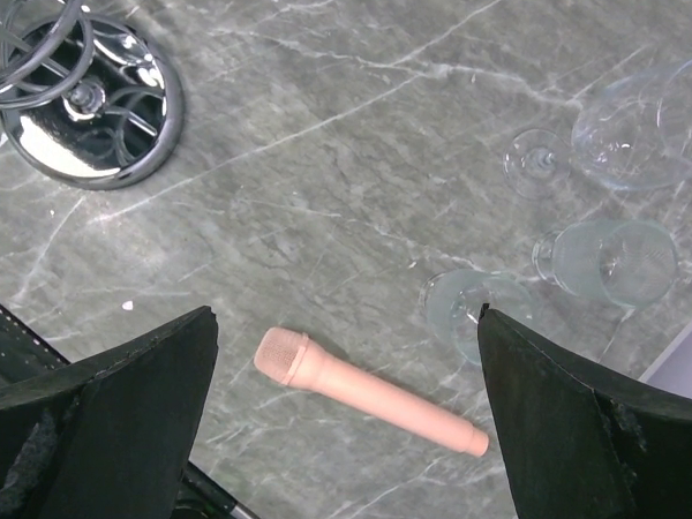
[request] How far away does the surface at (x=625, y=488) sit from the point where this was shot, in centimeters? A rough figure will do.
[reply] 6 cm
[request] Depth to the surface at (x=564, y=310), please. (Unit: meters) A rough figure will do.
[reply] 0.45 m
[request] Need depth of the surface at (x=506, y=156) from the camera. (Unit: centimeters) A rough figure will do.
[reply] 43 cm
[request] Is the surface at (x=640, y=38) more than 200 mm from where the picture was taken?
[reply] yes
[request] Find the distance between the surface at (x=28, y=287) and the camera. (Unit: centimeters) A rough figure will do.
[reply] 41 cm
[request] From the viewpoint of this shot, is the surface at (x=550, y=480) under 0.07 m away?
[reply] no
